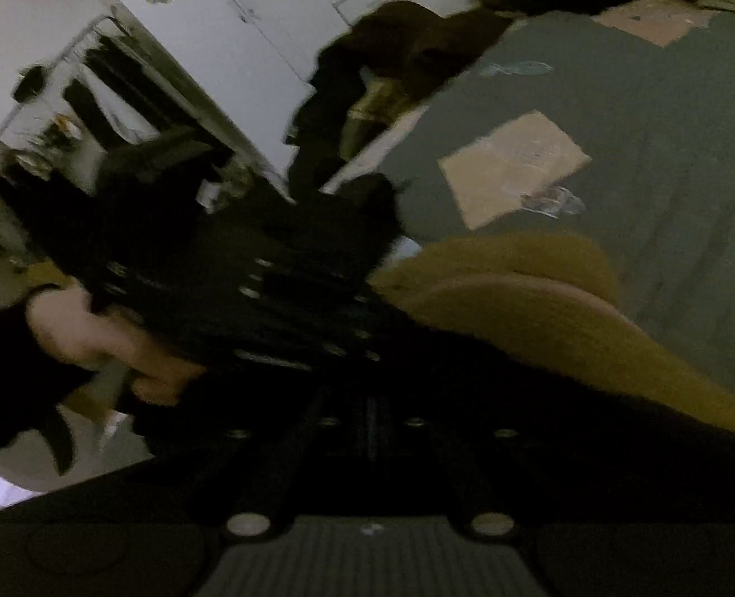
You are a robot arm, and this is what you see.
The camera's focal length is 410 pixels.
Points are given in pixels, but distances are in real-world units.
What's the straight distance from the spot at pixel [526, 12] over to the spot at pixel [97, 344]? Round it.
about 118 cm
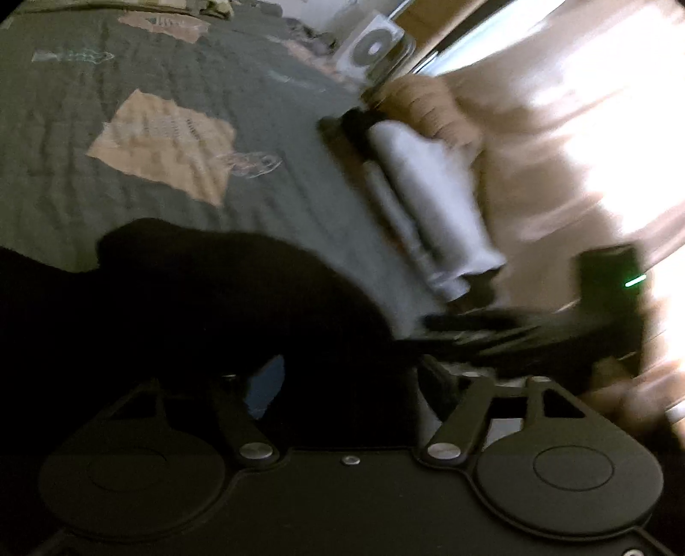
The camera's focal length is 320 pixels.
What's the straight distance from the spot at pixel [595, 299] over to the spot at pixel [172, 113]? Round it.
about 53 cm
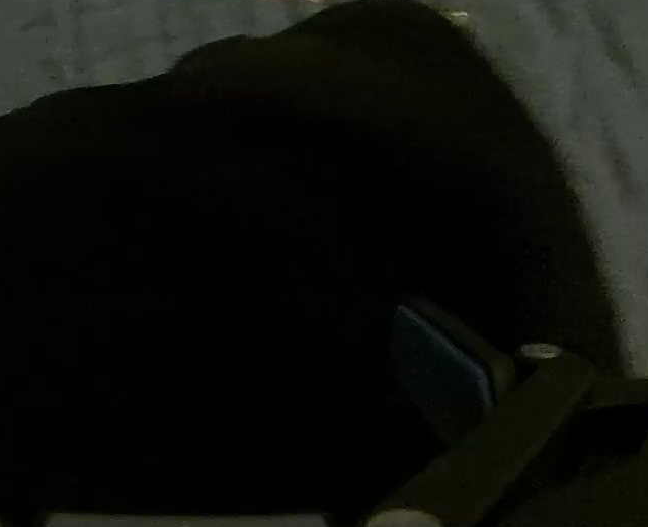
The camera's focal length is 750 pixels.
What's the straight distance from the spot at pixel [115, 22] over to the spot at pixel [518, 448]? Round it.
about 50 cm
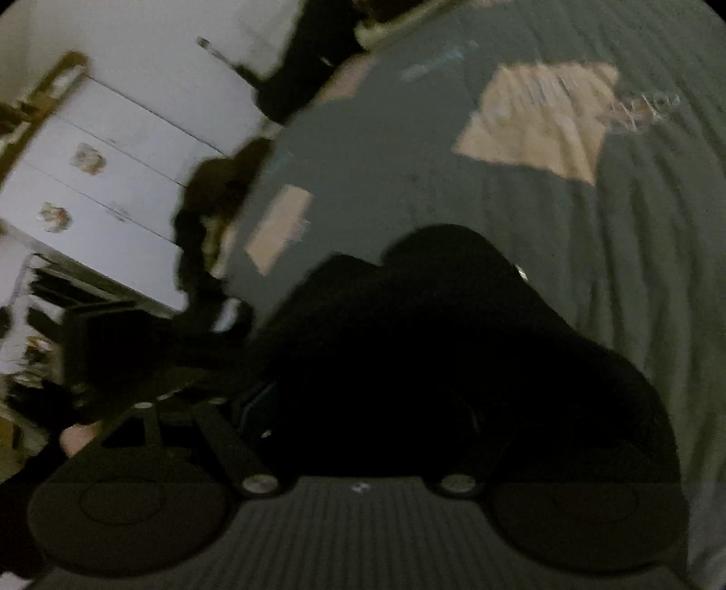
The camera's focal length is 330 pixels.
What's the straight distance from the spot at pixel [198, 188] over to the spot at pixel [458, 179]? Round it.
about 104 cm
